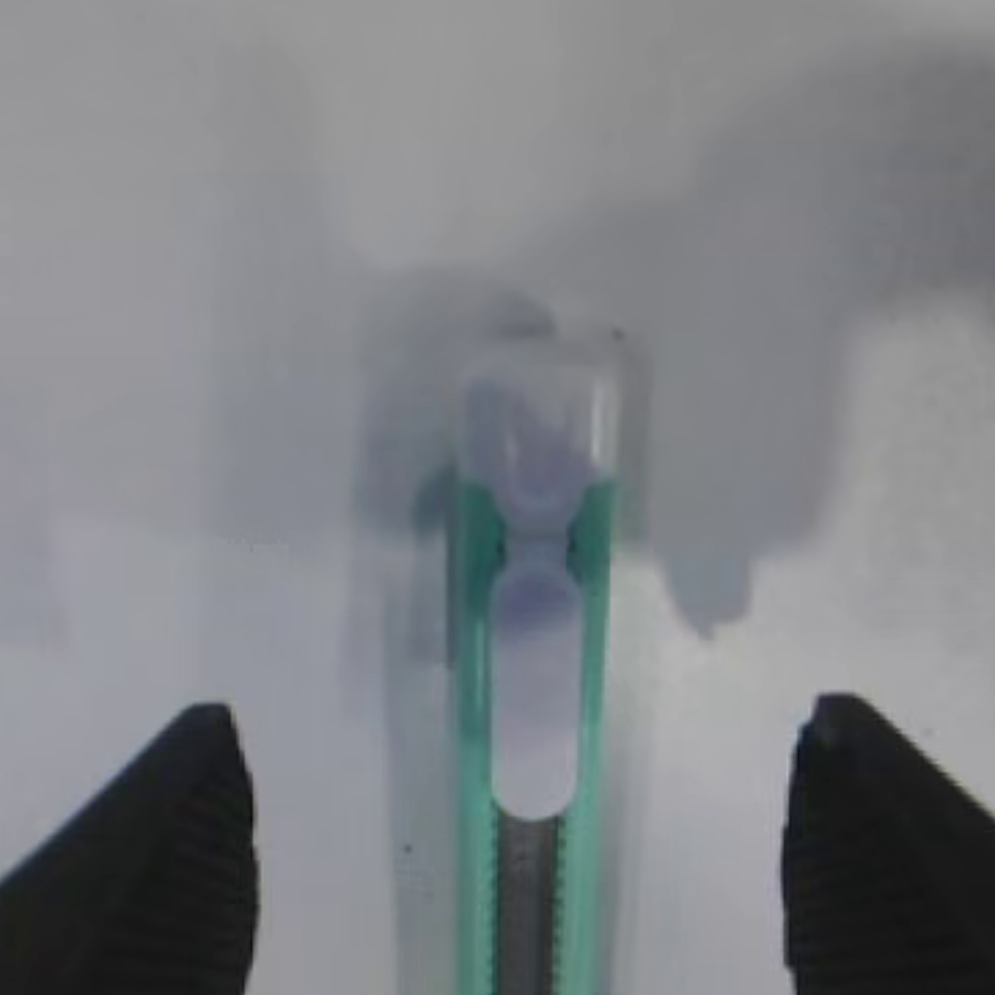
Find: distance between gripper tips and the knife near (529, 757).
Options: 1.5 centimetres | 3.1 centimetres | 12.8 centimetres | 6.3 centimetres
1.5 centimetres
